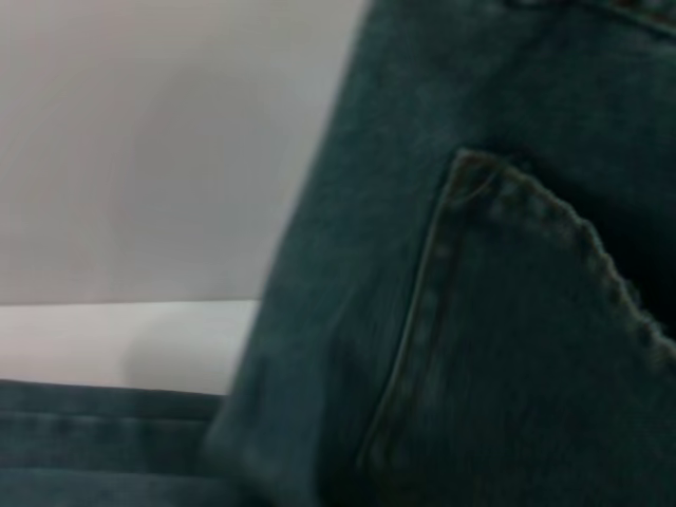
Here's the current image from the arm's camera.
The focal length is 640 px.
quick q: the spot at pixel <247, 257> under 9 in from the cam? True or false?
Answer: False.
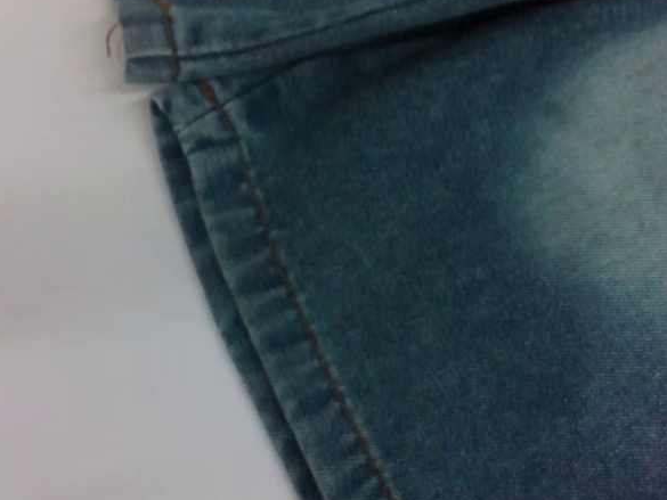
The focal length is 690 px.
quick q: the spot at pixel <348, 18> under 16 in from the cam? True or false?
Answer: True.
